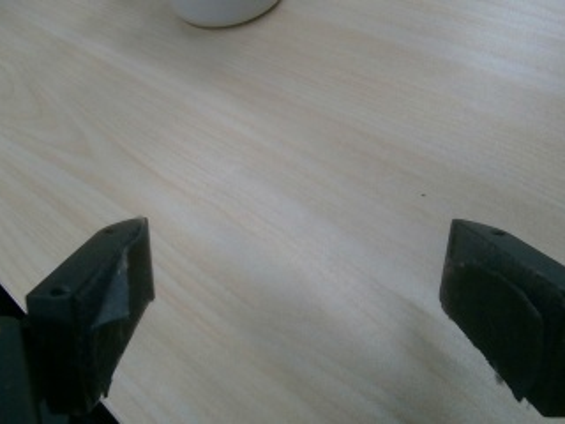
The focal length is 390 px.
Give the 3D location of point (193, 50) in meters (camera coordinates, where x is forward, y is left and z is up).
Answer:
(0.200, 0.047, 0.086)

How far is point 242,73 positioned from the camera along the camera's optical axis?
187 mm

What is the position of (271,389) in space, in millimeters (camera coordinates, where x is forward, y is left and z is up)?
(115, 4, -53)

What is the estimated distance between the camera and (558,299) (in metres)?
0.065

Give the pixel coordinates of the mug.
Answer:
[223,9]

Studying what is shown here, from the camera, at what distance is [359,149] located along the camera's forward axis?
15.6 cm

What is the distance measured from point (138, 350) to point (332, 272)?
70 mm

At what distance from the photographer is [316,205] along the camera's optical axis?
0.476ft

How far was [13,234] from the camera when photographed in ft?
0.505

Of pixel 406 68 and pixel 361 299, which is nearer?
pixel 361 299

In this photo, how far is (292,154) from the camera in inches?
6.23

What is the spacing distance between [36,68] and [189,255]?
0.161m

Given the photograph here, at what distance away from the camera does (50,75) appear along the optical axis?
0.205m

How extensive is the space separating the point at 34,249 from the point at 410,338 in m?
0.144

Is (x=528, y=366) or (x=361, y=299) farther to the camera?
(x=361, y=299)

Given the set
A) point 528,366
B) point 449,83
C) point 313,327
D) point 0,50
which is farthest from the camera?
point 0,50

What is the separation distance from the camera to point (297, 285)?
130 mm

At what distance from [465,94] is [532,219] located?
61 mm
